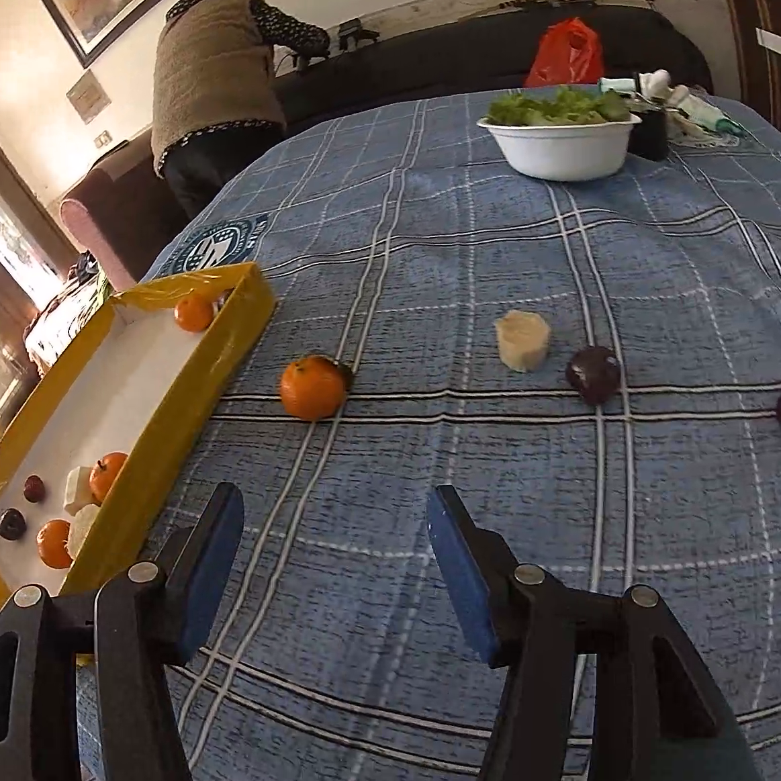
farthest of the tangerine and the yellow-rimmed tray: the yellow-rimmed tray
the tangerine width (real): 4 centimetres
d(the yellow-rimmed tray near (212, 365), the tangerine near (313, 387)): 9 centimetres
